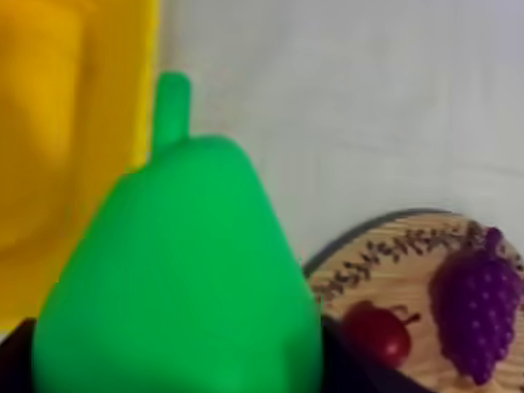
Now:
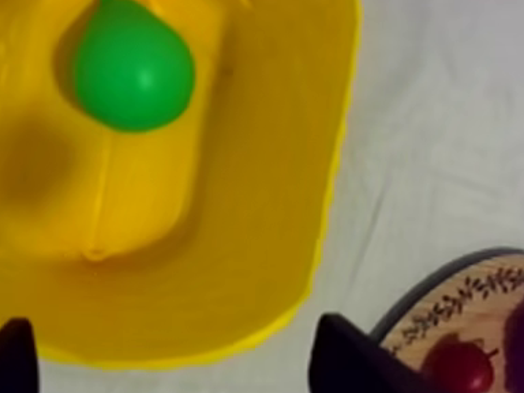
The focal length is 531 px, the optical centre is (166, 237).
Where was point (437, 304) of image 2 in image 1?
[338, 272]
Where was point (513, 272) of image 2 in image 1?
[425, 232]
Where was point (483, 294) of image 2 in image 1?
[393, 257]
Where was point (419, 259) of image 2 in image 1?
[314, 228]
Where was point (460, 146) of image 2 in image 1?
[346, 111]
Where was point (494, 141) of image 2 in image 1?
[387, 102]
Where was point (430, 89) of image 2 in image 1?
[305, 59]
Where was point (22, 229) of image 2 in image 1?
out of view
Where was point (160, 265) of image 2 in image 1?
[44, 252]
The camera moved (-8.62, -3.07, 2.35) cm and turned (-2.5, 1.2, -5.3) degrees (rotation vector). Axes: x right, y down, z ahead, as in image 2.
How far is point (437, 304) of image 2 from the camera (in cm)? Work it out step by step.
Match in image 1: (338, 272)
Lens distortion: too large to triangulate
Estimated depth ≈ 36.0 cm
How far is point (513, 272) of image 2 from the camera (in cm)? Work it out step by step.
Match in image 1: (425, 232)
Lens distortion: too large to triangulate
Estimated depth ≈ 36.5 cm
